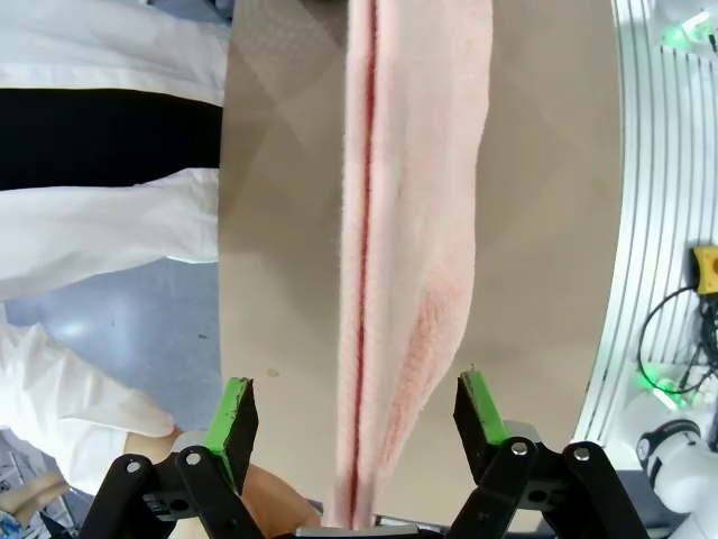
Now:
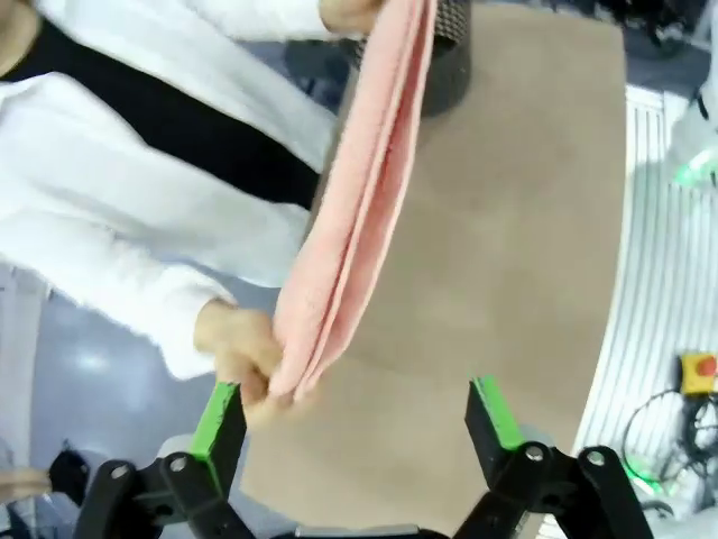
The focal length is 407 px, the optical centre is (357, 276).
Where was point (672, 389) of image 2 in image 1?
[687, 286]
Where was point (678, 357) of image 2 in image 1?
[691, 251]
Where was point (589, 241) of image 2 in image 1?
[583, 129]
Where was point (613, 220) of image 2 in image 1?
[609, 99]
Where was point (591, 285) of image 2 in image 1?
[593, 185]
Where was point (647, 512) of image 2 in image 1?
[675, 438]
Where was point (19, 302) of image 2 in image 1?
out of view
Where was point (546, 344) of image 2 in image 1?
[546, 264]
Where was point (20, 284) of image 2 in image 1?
out of view
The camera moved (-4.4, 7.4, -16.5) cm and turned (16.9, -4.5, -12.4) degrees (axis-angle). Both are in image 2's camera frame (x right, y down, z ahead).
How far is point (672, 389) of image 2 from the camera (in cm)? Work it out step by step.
Match in image 1: (687, 286)
Lens distortion: too large to triangulate
Estimated depth: about 64.1 cm
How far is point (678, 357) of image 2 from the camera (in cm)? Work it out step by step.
Match in image 1: (691, 251)
Lens distortion: too large to triangulate
Estimated depth: about 64.7 cm
